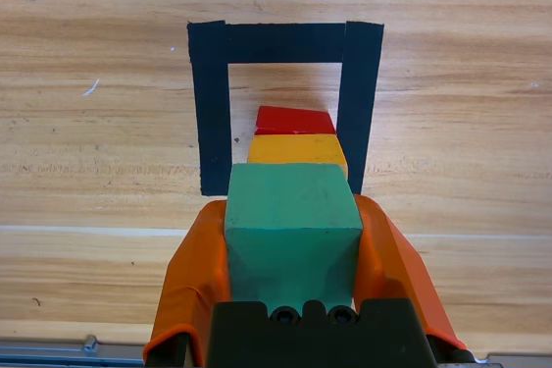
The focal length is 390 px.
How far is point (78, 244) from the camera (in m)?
0.272
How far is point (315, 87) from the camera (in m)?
0.215
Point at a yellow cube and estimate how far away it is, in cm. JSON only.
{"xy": [270, 148], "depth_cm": 16.6}
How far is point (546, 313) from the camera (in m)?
0.287
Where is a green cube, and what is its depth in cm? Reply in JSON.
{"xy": [294, 226], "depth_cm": 11.5}
